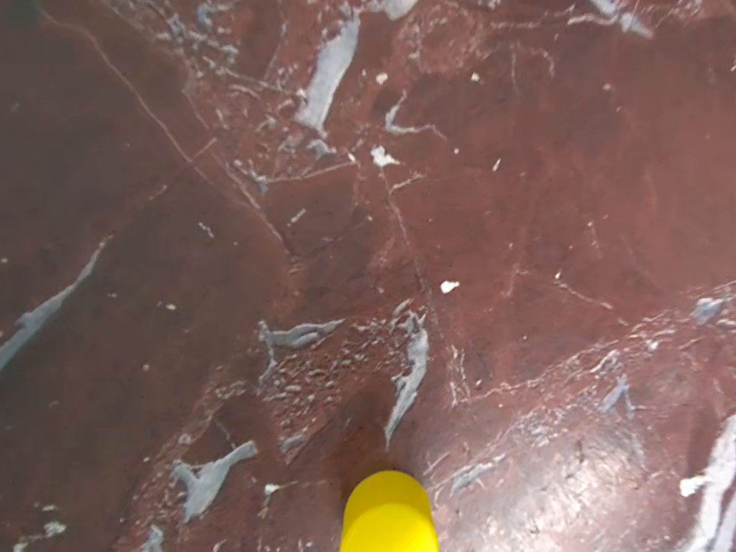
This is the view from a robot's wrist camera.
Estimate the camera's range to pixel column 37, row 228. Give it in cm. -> 15.8 cm
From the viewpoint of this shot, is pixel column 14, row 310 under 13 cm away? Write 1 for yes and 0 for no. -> 0
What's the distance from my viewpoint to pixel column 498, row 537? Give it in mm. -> 151 mm
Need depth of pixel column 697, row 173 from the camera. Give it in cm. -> 15.4 cm
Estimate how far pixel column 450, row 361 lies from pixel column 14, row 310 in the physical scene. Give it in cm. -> 11.8 cm
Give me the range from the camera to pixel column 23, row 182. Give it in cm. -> 15.9 cm
